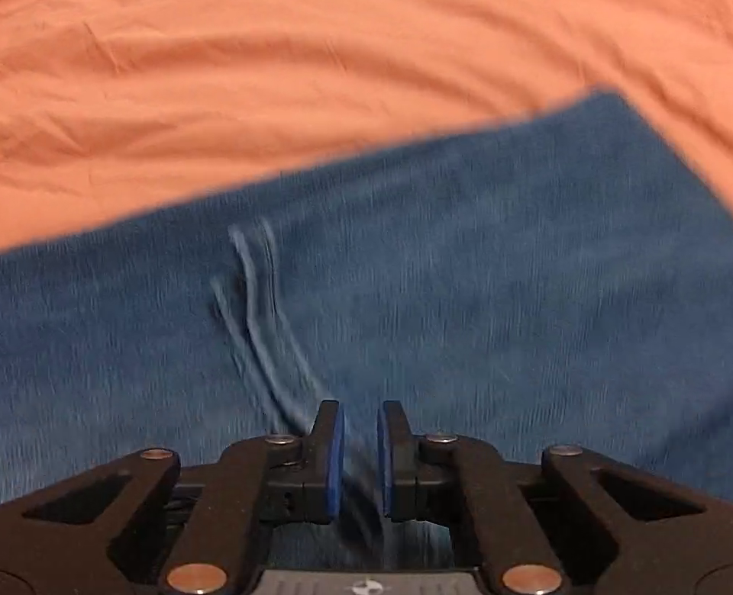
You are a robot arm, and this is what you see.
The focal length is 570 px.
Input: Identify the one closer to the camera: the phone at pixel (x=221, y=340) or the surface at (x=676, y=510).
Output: not in the image
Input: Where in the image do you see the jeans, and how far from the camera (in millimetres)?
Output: (x=440, y=303), 237mm
